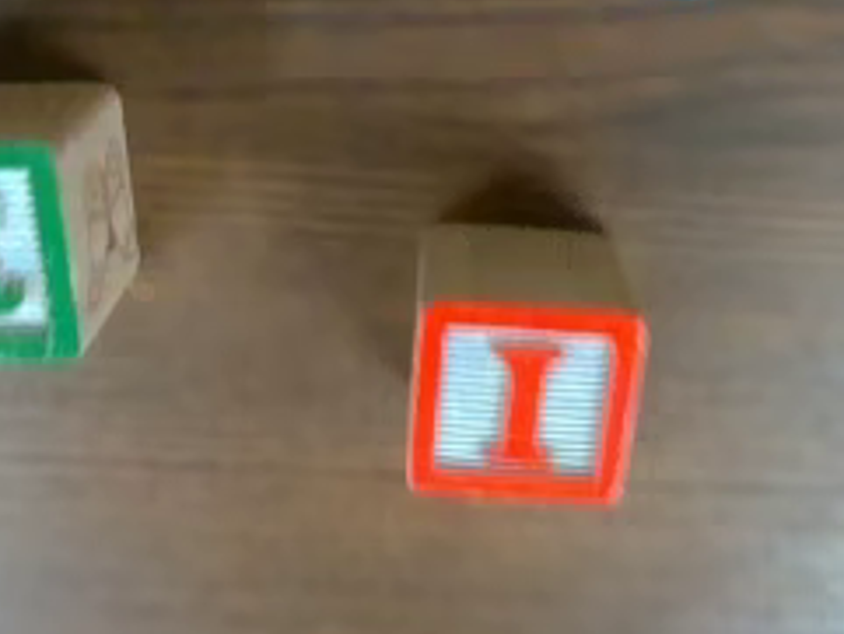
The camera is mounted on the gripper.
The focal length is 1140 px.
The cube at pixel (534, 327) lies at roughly 150 mm from the camera.
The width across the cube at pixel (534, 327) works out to 30 mm.
